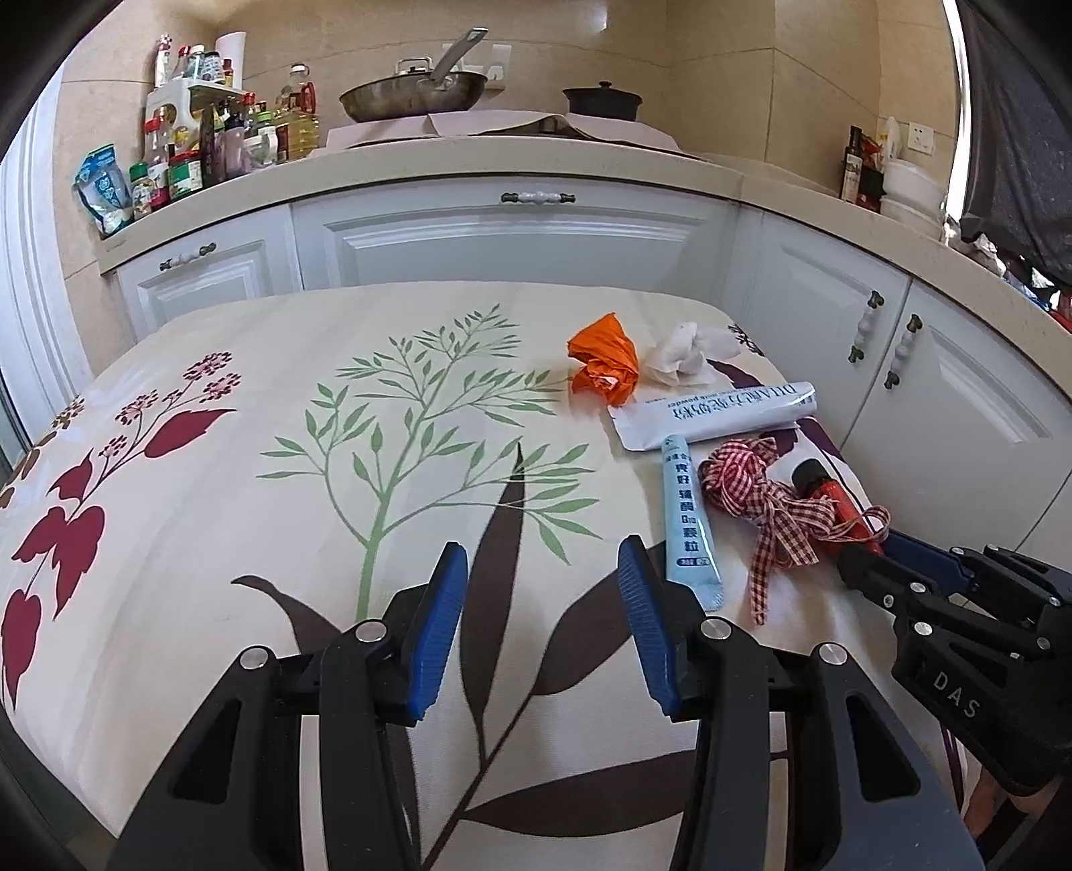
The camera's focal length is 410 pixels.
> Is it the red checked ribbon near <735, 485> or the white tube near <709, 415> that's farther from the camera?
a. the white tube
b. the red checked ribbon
a
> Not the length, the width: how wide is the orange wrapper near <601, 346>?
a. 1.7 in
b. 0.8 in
a
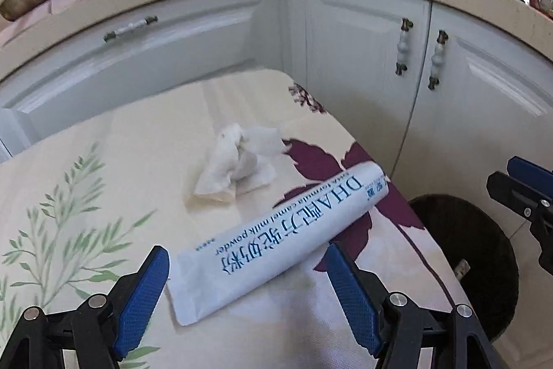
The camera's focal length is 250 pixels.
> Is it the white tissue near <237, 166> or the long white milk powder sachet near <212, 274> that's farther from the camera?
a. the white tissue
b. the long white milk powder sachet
a
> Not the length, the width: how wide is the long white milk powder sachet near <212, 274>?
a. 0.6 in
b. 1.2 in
b
